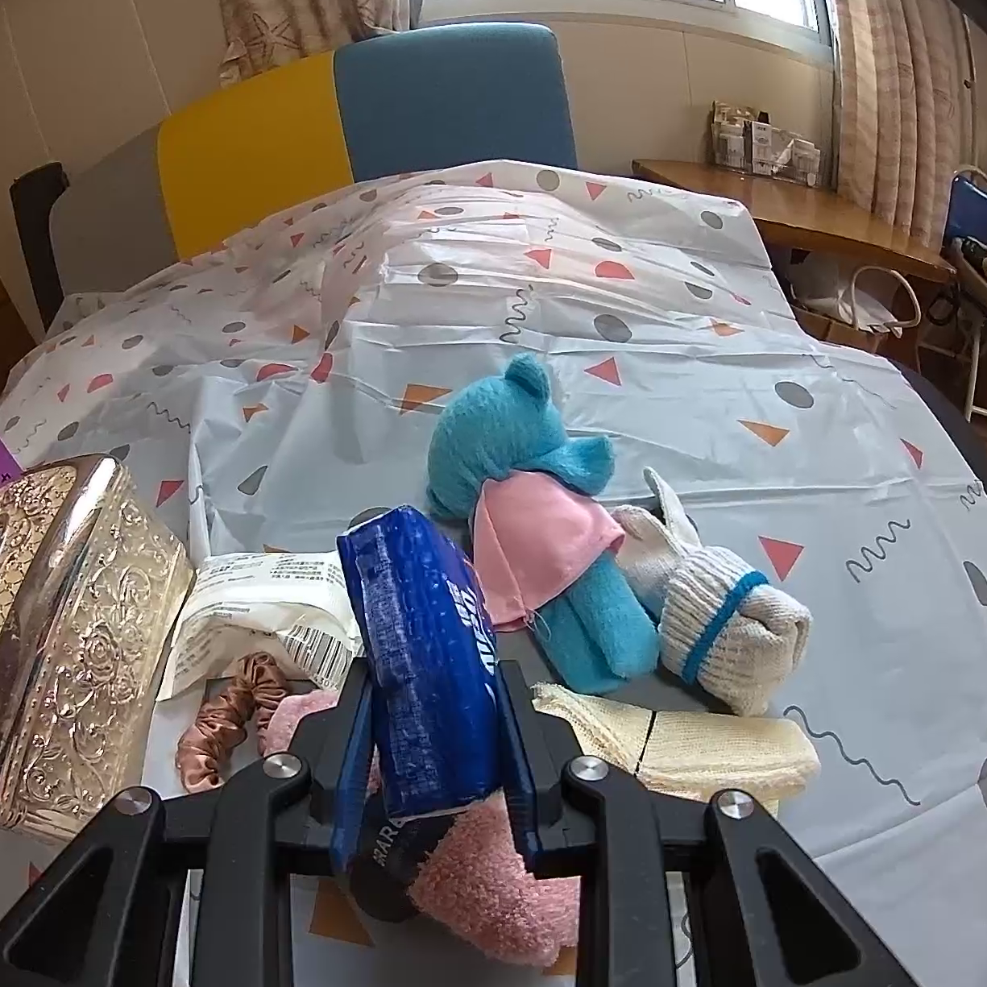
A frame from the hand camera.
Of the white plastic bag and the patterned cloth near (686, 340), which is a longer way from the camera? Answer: patterned cloth
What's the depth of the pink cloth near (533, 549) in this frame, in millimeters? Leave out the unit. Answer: 192
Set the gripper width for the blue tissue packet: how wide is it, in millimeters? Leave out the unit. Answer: 28
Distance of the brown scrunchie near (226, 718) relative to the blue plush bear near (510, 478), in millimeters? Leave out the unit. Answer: 160
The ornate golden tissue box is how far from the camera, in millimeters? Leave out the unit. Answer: 137
